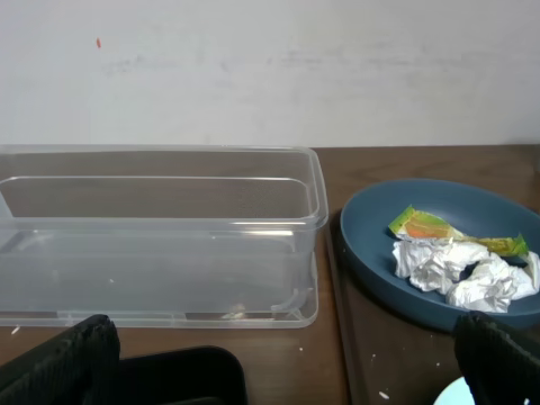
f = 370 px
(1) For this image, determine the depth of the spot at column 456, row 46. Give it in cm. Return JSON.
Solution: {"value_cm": 55.2}
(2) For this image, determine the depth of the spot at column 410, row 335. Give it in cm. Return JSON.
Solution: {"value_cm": 28.6}
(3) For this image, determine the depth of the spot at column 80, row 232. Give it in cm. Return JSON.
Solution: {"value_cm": 25.7}
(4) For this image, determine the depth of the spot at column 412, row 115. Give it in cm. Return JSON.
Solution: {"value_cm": 60.5}
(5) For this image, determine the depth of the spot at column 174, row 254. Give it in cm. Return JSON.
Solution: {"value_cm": 26.7}
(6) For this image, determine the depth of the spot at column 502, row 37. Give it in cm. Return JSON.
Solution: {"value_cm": 54.5}
